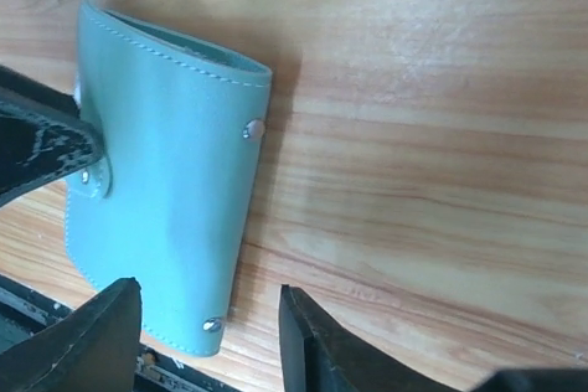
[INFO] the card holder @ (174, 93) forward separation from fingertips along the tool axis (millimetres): 35
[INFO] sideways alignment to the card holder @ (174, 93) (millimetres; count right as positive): -9
